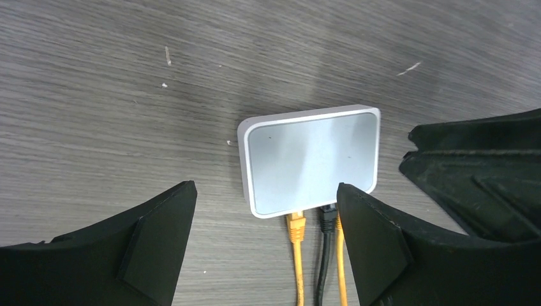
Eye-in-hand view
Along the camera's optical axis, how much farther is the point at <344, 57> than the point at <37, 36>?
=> 5.8 cm
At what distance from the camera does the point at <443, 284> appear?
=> 6.0 cm
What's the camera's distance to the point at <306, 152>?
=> 19.2 cm
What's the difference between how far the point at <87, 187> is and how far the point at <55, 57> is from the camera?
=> 2.4 cm
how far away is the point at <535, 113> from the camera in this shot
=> 17.2 cm
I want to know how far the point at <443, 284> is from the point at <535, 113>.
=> 18.0 cm
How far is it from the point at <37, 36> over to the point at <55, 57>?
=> 1.2 cm
